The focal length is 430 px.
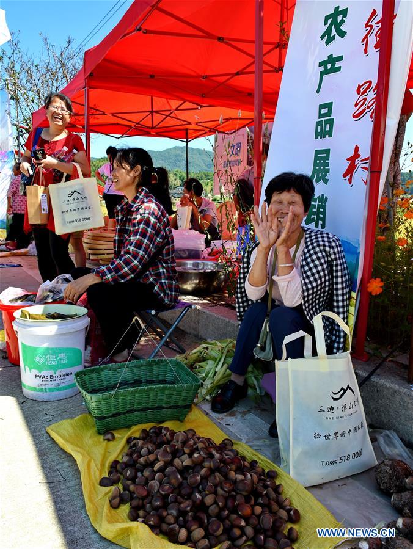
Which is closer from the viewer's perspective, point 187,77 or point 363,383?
point 363,383

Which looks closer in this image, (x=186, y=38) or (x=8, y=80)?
(x=186, y=38)

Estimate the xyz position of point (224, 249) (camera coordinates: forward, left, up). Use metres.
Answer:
(4.07, -0.17, 0.24)

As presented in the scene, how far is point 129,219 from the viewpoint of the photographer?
10.3 ft

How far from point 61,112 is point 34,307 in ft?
6.92

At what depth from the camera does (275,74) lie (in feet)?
20.3

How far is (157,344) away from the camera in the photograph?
377 centimetres

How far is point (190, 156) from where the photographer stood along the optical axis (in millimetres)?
12383

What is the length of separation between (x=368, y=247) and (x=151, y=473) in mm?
1674

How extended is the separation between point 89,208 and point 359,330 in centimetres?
249

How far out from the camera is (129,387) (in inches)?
102

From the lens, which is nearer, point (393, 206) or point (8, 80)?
point (393, 206)

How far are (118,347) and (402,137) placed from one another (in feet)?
12.0

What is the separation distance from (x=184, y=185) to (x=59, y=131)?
2.65 metres

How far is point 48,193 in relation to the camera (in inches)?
165

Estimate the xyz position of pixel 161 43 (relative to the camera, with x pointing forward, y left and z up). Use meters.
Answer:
(5.24, 0.55, 2.84)

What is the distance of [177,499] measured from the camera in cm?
170

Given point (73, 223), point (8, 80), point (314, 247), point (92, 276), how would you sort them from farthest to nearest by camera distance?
1. point (8, 80)
2. point (73, 223)
3. point (92, 276)
4. point (314, 247)

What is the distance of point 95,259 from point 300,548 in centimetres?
509

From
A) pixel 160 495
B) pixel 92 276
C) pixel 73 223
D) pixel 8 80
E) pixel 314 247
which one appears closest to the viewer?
pixel 160 495

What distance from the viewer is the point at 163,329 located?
3.13 meters

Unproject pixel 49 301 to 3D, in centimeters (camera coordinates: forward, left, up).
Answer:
(322, 118, -21)

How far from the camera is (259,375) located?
2756 mm
